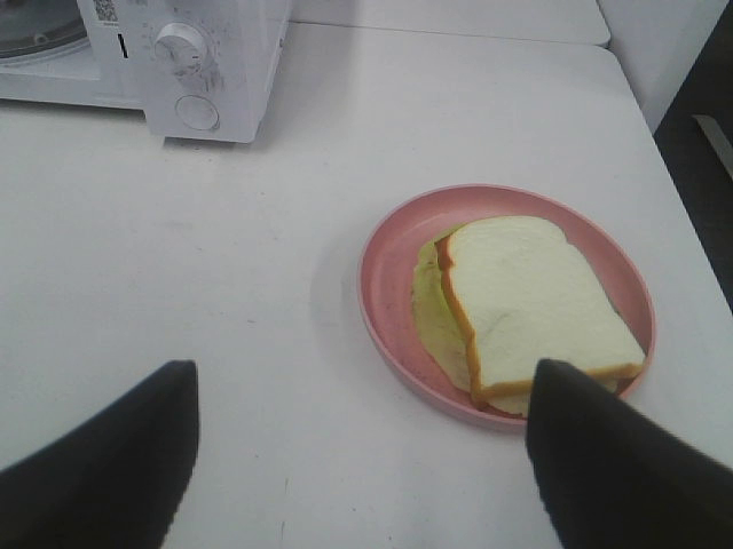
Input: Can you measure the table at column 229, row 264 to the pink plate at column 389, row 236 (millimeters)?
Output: 128
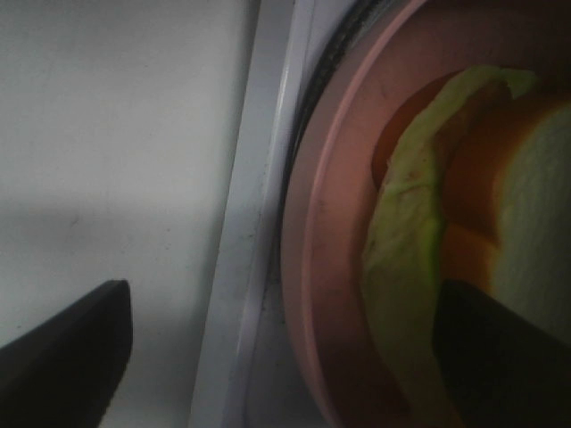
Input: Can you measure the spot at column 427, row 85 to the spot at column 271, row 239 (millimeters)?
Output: 85
